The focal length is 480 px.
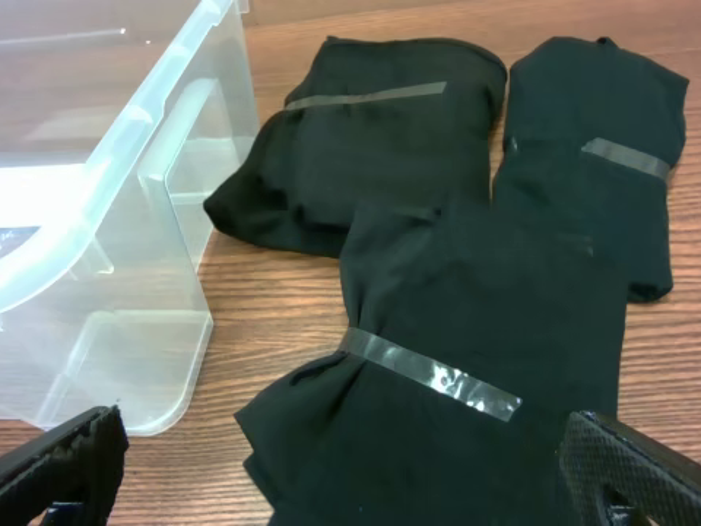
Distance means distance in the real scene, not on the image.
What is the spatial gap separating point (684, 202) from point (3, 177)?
0.514 m

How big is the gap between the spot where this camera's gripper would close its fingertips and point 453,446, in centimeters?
11.1

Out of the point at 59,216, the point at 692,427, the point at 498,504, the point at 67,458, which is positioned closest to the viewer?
the point at 67,458

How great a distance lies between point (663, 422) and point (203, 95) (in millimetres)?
276

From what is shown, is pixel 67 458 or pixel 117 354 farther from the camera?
pixel 117 354

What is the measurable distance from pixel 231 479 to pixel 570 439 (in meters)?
0.169

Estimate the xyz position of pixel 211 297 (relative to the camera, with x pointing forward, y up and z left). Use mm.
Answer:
(288, -21, 85)

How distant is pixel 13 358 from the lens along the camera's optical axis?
0.162 metres

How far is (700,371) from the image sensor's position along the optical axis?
0.754 ft

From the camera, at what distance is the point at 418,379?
0.207 m

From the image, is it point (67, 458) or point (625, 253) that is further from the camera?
point (625, 253)

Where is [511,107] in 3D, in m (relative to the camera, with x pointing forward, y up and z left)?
(0.339, 0.111, -0.115)

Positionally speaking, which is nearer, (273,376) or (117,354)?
(117,354)

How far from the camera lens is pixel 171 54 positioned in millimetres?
205

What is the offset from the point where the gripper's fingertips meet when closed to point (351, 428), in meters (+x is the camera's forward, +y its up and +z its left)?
(0.104, -0.035, -0.002)

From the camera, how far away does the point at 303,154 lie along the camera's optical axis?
0.303m

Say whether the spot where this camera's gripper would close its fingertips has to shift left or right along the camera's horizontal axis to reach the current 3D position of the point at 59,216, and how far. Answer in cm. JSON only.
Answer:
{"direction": "left", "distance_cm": 8.5}

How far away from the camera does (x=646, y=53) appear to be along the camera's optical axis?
1.414 feet

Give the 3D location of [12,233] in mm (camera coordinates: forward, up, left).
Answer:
(342, 22, 249)

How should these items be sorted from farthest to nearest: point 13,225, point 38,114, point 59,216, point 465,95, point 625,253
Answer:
point 38,114
point 13,225
point 465,95
point 625,253
point 59,216

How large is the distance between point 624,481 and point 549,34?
1.640ft

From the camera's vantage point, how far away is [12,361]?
0.536 ft

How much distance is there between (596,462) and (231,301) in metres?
0.232

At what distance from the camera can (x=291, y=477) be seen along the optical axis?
0.192 metres

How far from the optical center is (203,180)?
287mm

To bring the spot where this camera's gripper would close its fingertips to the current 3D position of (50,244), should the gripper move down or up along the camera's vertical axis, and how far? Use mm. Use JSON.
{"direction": "up", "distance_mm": 40}

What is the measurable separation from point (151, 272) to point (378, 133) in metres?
0.173
